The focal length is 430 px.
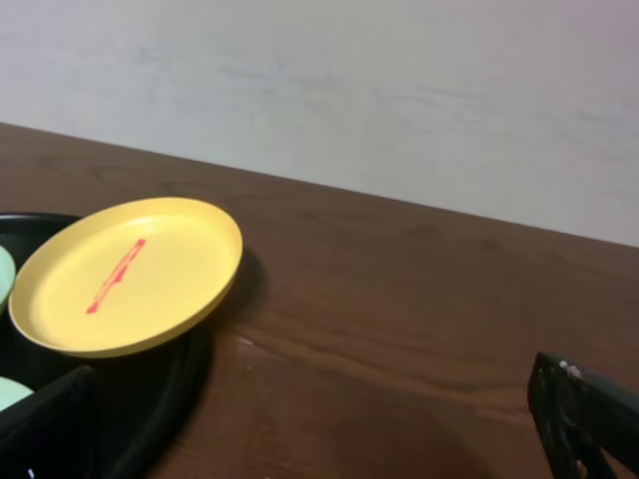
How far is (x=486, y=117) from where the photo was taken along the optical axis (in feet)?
1.797

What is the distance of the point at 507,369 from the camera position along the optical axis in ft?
1.159

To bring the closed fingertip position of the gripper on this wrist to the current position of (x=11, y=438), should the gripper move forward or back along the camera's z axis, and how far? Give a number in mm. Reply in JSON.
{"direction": "back", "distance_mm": 30}

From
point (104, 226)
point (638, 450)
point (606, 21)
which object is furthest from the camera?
point (606, 21)

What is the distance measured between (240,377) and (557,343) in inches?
10.96

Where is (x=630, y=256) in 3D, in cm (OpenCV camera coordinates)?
(39.1, 2.1, 55.4)

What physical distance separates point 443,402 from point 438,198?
0.351m

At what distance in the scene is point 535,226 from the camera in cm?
59.8

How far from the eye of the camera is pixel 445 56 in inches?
20.71

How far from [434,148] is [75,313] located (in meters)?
0.462

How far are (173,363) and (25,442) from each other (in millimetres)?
248

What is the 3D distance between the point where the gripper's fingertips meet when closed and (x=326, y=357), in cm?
25.2

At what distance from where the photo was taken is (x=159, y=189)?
55.9 cm

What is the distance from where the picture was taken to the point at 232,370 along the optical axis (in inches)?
12.39

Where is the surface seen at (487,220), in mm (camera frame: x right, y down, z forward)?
(230, -26, 599)

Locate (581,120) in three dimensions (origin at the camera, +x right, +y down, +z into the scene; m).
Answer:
(0.314, -0.143, 0.527)

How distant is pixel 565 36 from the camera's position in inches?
19.36

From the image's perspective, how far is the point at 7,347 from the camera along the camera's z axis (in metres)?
0.302

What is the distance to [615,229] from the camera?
577 millimetres

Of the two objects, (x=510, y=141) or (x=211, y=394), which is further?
(x=510, y=141)

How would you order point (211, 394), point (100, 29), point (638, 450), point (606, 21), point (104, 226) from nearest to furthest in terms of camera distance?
point (638, 450) → point (211, 394) → point (104, 226) → point (606, 21) → point (100, 29)

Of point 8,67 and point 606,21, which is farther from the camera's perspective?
point 8,67

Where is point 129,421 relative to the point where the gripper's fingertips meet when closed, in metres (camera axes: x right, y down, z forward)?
(-0.115, 0.080, 0.171)

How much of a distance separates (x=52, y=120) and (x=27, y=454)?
76.6 centimetres

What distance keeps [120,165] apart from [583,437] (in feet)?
2.104

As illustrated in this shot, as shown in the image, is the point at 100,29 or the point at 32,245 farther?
the point at 100,29

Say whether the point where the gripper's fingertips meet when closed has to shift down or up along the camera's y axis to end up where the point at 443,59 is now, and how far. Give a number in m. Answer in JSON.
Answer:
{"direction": "up", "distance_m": 0.253}
